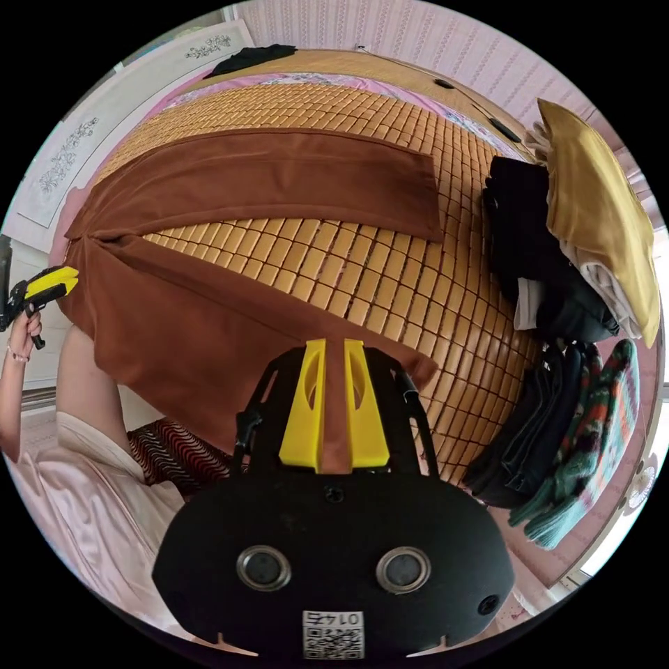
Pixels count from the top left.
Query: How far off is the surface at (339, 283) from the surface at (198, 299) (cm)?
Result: Approximately 19.4 centimetres.
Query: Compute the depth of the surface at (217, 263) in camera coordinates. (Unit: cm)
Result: Approximately 23.6 centimetres.
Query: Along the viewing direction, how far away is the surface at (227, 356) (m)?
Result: Approximately 0.224 metres.
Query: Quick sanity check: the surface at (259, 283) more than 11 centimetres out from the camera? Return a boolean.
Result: True
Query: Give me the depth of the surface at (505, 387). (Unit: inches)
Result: Approximately 9.8 inches.
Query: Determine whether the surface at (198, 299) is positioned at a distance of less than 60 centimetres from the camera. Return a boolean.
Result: True
